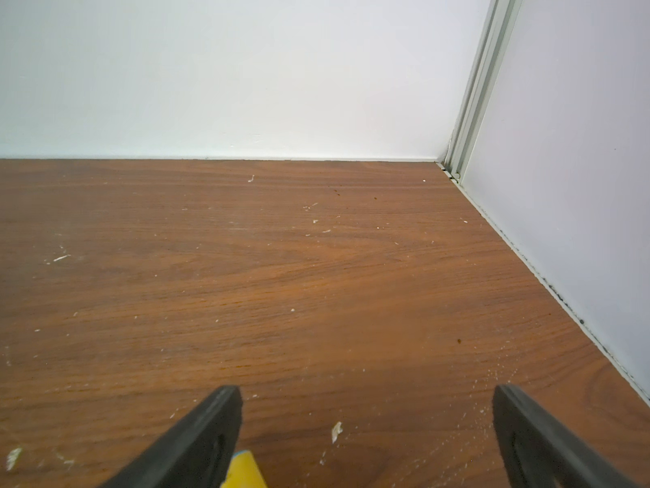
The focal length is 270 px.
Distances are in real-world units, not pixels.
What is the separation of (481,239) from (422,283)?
0.112 meters

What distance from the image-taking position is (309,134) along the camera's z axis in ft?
1.399

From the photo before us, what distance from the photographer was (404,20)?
1.151 feet

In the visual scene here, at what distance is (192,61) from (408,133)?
1.033 feet

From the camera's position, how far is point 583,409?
16.9cm

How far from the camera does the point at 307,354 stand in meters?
0.201

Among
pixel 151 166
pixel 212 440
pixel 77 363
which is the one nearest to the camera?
pixel 212 440

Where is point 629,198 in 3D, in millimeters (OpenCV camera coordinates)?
(267, -38, 212)

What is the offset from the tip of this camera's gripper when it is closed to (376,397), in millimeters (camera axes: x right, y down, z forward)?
(24, 43, 84)

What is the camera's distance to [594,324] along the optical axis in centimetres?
24.2

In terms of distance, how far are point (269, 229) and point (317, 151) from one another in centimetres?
18.4

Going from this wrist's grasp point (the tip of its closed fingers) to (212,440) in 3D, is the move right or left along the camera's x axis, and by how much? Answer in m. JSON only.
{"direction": "left", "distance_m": 0.045}

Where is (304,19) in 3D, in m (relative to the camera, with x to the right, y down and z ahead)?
(-0.023, -0.262, 0.349)

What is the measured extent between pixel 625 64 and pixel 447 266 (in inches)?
8.82

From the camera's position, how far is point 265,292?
0.246 m

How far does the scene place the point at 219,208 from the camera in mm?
342

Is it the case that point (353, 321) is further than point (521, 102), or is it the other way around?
point (521, 102)

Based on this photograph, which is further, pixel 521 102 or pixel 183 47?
pixel 183 47

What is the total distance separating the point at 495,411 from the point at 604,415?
6.08 inches

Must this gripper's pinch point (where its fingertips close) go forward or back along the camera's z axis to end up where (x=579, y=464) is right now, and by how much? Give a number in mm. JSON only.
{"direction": "back", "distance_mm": 37}

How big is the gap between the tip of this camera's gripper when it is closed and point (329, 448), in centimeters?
8.6

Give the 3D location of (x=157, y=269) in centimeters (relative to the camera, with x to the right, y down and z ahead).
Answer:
(-15.0, 2.1, 26.6)

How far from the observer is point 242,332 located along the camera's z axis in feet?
0.708

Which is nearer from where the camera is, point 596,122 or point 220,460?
point 220,460

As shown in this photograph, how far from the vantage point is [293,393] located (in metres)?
0.181

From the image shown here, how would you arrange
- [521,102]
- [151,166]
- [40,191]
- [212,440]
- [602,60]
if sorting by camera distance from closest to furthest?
[212,440], [602,60], [521,102], [40,191], [151,166]

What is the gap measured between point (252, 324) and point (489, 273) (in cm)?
23.3
